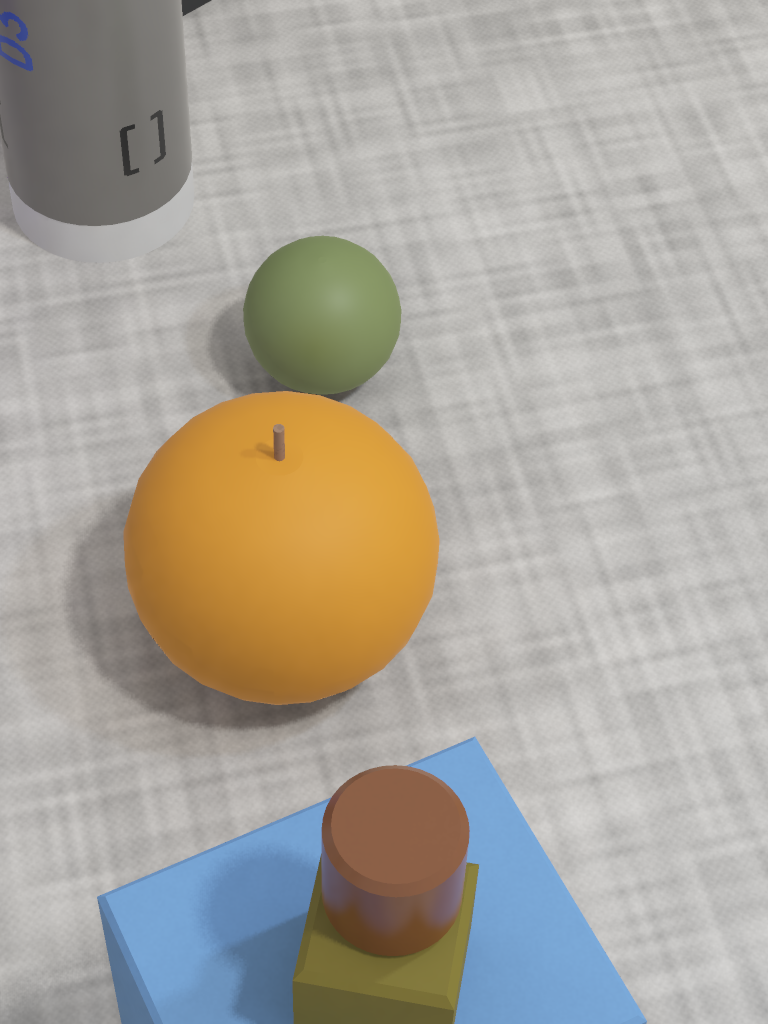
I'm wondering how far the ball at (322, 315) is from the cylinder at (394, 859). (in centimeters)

26.6 centimeters

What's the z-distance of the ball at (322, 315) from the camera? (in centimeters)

53.0 centimeters

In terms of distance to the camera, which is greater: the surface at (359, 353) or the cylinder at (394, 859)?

the surface at (359, 353)

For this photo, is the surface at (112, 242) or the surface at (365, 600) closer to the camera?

the surface at (365, 600)

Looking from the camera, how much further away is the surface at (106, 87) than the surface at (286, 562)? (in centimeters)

8.9 centimeters

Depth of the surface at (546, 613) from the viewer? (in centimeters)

52.0 centimeters

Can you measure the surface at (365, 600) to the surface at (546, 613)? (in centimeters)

7.7 centimeters

